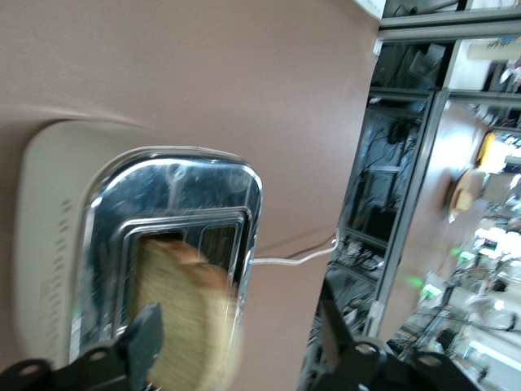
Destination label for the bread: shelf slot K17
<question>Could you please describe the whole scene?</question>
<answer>A toaster with a pale body and a shiny metal top sits on a pinkish-brown surface, with sliced bread by its slot and a white cord trailing away. Dark gripper fingers show along the bottom edge. Behind the table are metal frames and a cluttered, brightly lit room with another surface holding a few items.</answer>
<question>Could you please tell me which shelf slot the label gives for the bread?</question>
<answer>The label gives shelf slot K17 for the bread.</answer>
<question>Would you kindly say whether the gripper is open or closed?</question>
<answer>It is open</answer>
<question>Given the gripper's current pointing direction, how far ahead of the fingertips is the brown bread near [187, 318]? Tell me briefly.</question>
<answer>0.033 m ahead.</answer>
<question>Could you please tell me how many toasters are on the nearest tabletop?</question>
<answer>One toaster</answer>
